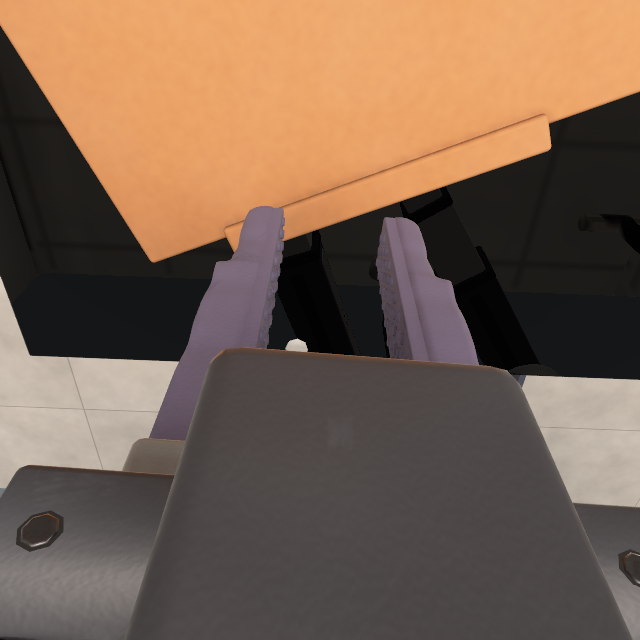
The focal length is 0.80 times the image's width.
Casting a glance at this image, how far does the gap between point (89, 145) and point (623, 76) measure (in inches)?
8.20

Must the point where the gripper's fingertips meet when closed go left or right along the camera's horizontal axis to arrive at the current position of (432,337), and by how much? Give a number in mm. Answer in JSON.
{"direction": "right", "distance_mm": 20}

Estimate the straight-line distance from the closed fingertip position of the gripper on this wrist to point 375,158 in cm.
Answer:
6.2

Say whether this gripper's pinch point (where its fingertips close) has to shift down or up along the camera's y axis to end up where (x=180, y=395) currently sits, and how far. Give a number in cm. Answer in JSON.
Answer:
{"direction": "down", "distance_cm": 4.0}

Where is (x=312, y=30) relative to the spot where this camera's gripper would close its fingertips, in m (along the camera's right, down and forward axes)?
(-0.006, -0.077, 0.018)

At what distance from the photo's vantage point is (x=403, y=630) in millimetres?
30

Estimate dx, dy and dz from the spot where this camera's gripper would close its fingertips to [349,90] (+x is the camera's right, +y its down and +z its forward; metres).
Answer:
(0.007, -0.060, 0.030)

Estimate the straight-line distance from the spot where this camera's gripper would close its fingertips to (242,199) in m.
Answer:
0.071

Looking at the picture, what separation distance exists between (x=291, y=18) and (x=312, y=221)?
3.01 inches

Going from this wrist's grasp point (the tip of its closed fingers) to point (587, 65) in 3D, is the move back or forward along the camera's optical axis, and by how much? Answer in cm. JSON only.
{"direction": "forward", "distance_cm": 2.3}

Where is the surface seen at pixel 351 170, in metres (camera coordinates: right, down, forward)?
(0.013, -0.062, 0.214)

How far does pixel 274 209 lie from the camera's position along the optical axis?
0.159m

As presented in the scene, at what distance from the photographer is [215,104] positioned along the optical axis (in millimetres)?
200

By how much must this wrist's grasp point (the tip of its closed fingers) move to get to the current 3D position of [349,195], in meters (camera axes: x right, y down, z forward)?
(0.009, -0.025, 0.050)

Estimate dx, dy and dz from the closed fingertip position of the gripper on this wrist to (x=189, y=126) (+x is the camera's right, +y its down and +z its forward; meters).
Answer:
(-0.056, -0.050, 0.038)

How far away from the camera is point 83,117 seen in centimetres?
20.3

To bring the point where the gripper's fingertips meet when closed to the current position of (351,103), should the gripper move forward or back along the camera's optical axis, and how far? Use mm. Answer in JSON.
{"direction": "forward", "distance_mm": 32}

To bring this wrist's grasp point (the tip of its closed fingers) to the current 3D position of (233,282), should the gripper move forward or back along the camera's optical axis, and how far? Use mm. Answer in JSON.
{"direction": "back", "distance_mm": 45}

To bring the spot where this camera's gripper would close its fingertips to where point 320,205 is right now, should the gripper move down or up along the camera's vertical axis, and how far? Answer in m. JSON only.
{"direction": "up", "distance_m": 0.022}

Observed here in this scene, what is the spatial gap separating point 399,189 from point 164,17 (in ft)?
0.354
